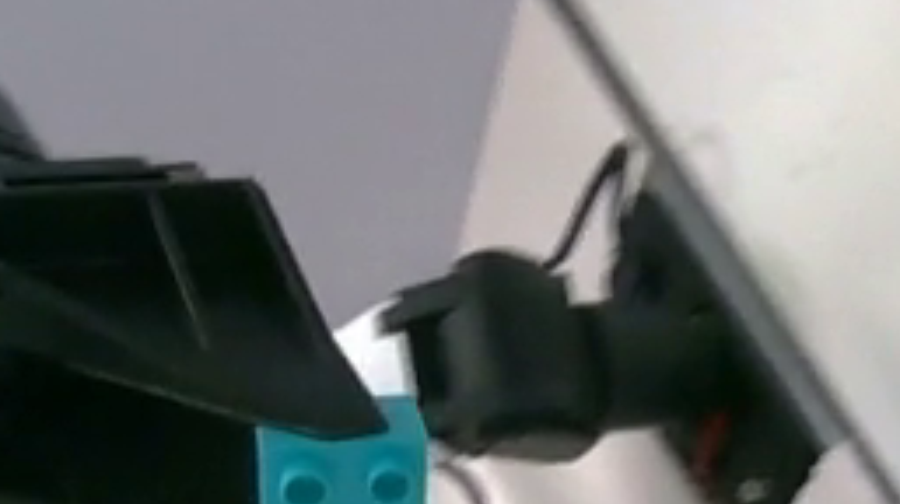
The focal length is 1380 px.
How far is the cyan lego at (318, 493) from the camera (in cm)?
26.1
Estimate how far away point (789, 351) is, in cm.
61.4
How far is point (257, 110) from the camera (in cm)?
83.0
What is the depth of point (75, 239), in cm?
28.9
